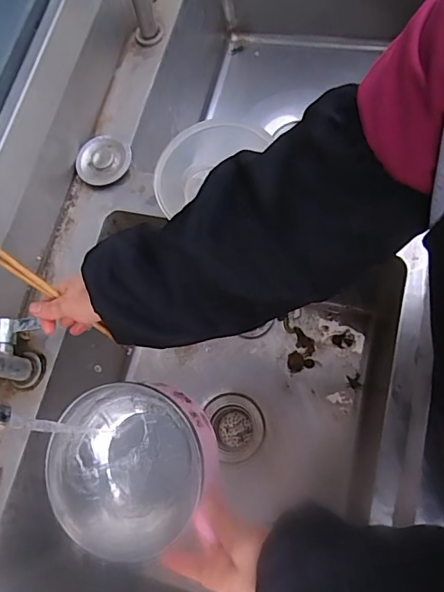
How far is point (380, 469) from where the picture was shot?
1.676ft

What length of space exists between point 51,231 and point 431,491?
0.592 metres

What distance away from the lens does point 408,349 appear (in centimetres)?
53.9

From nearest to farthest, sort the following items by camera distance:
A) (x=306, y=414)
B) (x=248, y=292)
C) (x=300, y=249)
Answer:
(x=300, y=249) → (x=248, y=292) → (x=306, y=414)

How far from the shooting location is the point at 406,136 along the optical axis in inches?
9.64

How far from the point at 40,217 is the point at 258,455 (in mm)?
505

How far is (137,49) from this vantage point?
75.1 cm

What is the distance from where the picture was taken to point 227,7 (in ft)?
3.175

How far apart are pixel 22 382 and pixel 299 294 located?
41.1 cm

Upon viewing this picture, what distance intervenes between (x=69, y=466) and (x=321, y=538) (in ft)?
0.877

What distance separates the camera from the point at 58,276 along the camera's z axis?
0.647 meters

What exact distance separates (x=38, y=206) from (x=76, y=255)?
8.7 centimetres

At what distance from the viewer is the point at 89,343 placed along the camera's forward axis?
62.8 centimetres

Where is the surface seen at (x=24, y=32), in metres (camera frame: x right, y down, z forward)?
(-0.263, -0.351, 0.612)

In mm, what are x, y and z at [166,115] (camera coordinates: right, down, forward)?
(-102, -333, 849)

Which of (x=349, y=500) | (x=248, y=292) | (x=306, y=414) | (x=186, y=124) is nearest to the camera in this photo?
(x=248, y=292)

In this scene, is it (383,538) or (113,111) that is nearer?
(383,538)

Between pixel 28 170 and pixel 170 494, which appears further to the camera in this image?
pixel 28 170

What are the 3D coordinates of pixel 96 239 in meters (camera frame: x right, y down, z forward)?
(-0.182, -0.081, 0.666)

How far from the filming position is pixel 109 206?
66.7cm

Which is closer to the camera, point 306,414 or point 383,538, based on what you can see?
point 383,538

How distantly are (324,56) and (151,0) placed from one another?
1.346ft

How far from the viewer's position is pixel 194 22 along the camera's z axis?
85.7cm
